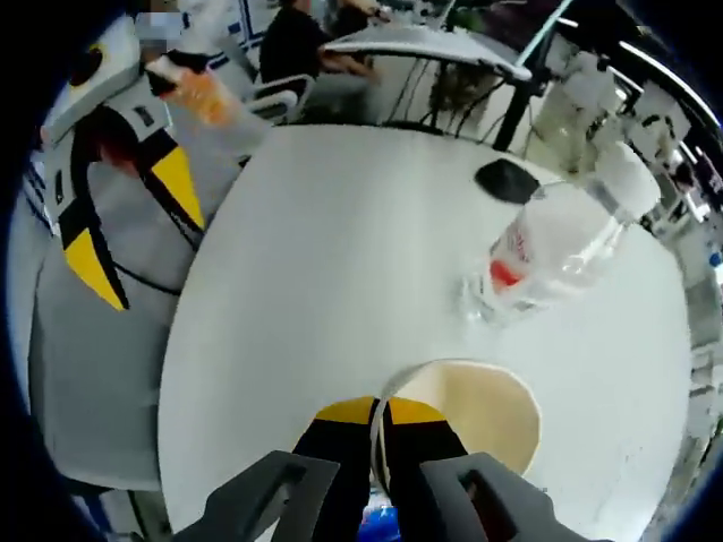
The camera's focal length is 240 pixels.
Operator: Camera distance of the surface at (341,260)?
Robot: The surface at (341,260) appears at a camera distance of 21.4 cm.
Operator: please estimate depth for the surface at (484,203)
Robot: The surface at (484,203) has a depth from the camera of 24.8 cm.
Operator: Is the surface at (475,354) or is the surface at (314,135) the farther one from the camera?
Robot: Between the surface at (475,354) and the surface at (314,135), the greater distance from the camera belongs to the surface at (314,135).
Operator: The surface at (228,388) is how far from the camera?
Robot: From where the picture was taken, the surface at (228,388) is about 16.3 cm away.
